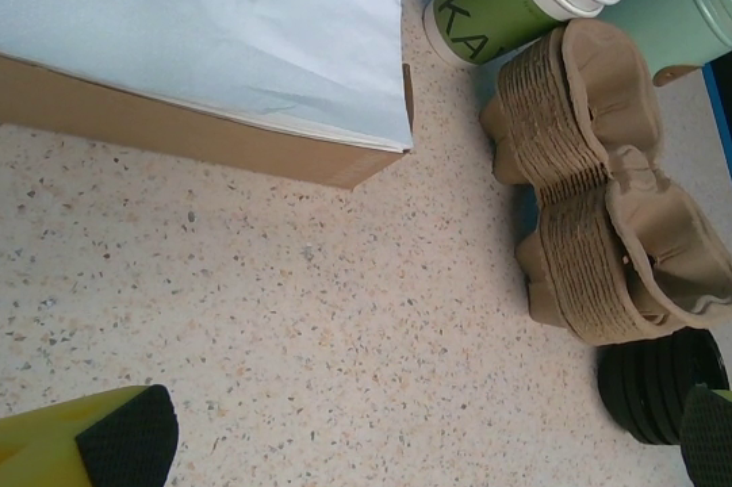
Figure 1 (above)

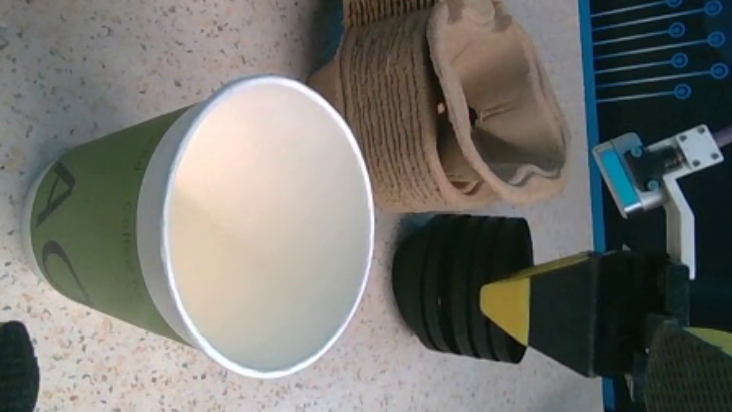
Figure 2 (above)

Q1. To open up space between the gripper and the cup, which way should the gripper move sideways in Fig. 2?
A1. Right

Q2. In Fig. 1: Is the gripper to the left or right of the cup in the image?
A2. Left

